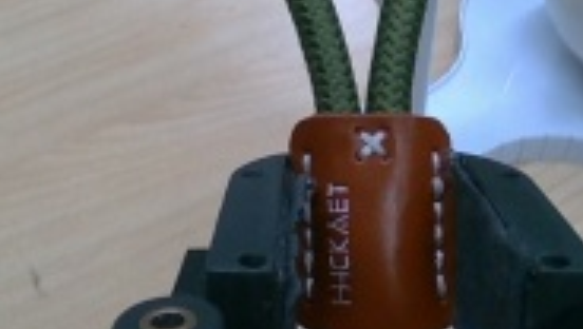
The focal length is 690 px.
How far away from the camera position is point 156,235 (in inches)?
11.06

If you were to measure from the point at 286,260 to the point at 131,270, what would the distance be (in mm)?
200

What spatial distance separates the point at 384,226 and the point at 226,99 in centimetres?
24.8

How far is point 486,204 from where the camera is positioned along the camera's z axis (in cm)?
8.8

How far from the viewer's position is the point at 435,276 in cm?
9.3

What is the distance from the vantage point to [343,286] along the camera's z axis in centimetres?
9.1

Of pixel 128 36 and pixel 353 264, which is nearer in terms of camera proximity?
pixel 353 264

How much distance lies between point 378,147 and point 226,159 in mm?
218

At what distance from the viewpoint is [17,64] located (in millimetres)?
355

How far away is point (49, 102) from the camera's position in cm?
33.5

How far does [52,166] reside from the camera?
0.31 meters

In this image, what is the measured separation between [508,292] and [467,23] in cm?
28.8

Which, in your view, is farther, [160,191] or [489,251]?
[160,191]

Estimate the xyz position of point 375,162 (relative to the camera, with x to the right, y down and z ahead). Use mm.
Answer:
(11, 0, 93)

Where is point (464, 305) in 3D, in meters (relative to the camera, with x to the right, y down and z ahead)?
(0.023, 0.019, 0.093)

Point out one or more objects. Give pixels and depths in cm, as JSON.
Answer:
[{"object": "brown leather tag", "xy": [369, 238], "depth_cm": 9.1}]

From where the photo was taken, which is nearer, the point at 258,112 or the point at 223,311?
the point at 223,311

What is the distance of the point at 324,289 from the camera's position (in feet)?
0.30
